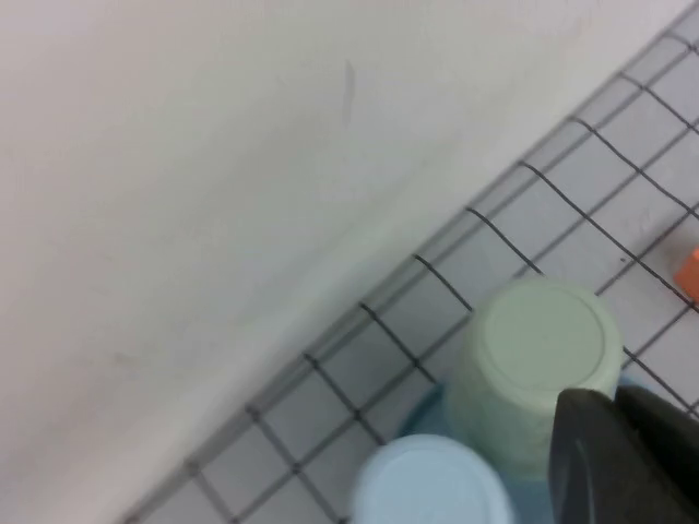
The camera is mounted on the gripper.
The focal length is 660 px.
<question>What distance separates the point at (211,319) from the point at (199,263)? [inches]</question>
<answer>1.9 inches</answer>
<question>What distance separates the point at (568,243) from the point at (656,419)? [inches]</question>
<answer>14.4 inches</answer>
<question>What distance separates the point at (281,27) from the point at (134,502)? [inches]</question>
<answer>12.6 inches</answer>
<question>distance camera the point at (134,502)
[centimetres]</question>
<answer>42.2 centimetres</answer>
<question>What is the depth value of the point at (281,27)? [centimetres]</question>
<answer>22.9 centimetres</answer>
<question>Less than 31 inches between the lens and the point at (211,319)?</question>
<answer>yep</answer>
